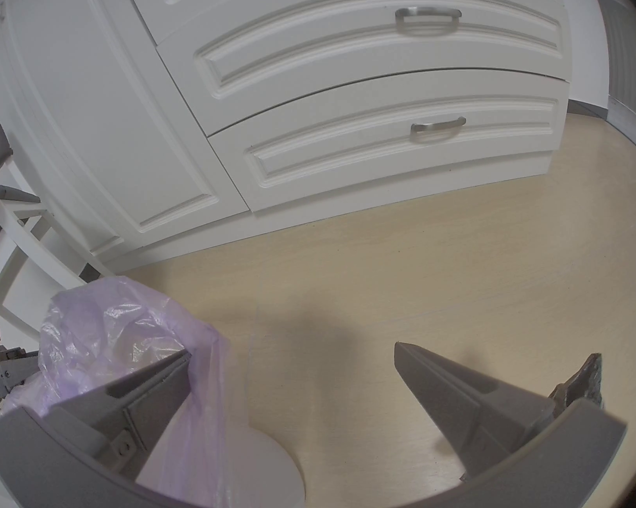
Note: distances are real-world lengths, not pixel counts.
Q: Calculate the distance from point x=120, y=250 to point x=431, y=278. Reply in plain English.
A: Around 87.6 centimetres.
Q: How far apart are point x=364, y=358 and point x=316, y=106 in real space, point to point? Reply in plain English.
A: Close to 38.4 centimetres.
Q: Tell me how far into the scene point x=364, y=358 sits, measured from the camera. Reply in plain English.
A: Approximately 26.6 centimetres.
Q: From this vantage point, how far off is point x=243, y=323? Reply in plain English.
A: It's about 35.1 centimetres away.
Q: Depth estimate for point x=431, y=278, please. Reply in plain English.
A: The camera is 31.3 centimetres from point x=431, y=278.
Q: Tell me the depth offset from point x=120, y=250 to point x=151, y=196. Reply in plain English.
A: That's about -13.2 centimetres.
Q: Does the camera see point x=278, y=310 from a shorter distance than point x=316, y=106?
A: No
